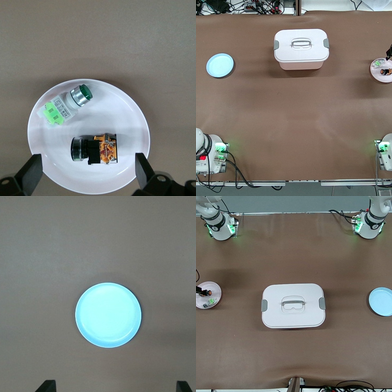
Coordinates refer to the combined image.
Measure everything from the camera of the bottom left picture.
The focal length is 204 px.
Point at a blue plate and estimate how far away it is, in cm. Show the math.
Location: (108, 314)
Edges: (75, 315), (141, 315)
Apparent span = 141 − 75 = 66 px
True span ≈ 18.8 cm
Distance from the camera = focal length × true span ÷ apparent span = 204 × 18.8 ÷ 66 = 58.1 cm
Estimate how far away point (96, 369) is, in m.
0.62
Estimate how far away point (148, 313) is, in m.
0.59
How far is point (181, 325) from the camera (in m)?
0.60
